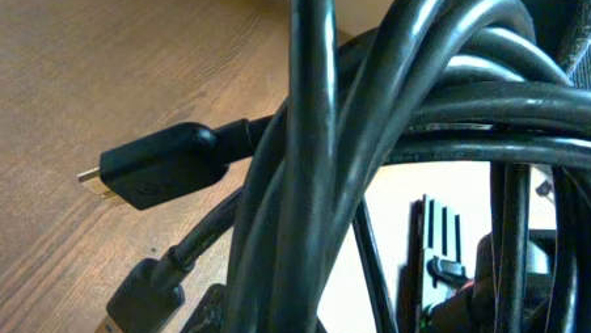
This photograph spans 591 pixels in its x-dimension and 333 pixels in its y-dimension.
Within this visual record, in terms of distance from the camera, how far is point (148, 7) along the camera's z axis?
2.031 feet

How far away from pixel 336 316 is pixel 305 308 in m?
0.387

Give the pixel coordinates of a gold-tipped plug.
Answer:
(136, 312)

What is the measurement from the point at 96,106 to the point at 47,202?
13.6 centimetres

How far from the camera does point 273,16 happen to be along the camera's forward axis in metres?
0.765

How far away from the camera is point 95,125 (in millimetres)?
442

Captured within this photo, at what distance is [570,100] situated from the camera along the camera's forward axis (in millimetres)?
89

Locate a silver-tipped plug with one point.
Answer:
(152, 169)

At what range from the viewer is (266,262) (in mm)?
71

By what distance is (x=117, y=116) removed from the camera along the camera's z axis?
1.525ft

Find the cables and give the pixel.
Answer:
(393,156)

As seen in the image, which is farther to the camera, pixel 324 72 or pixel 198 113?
pixel 198 113

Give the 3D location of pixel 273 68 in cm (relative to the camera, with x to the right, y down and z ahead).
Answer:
(-3.5, -15.1, 65.6)

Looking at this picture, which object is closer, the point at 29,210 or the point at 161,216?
the point at 29,210

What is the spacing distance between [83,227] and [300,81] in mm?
363

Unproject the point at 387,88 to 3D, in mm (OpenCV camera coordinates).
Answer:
(15, -13, 70)

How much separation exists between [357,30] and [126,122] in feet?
1.703

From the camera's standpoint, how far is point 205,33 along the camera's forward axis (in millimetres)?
639

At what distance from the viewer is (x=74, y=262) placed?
346 mm

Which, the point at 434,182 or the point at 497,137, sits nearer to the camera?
the point at 497,137
